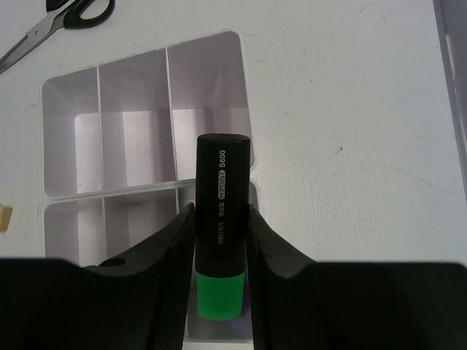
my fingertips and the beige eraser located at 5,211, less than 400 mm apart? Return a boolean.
true
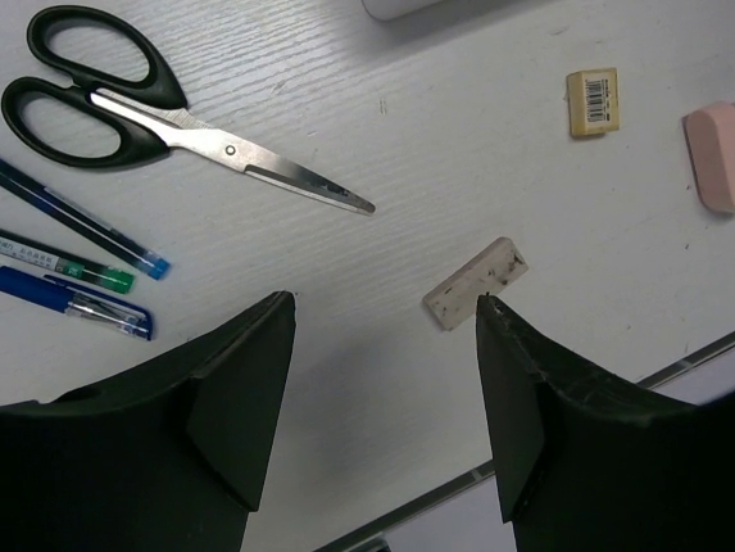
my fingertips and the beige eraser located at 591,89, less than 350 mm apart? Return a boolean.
true
